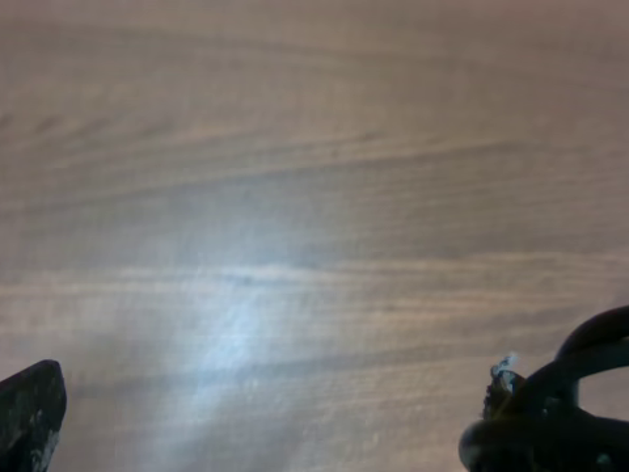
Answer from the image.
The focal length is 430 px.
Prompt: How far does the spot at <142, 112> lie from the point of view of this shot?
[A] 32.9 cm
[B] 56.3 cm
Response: A

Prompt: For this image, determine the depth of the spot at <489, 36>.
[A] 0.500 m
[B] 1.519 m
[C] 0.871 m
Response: A

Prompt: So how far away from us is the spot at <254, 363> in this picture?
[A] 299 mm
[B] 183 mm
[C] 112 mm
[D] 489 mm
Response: A

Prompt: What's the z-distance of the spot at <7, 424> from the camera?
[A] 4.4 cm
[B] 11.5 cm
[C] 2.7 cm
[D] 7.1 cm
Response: D

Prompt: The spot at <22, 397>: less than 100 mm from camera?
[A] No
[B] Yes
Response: B

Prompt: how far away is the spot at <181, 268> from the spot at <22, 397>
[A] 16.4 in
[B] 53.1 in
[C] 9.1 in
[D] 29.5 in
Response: C

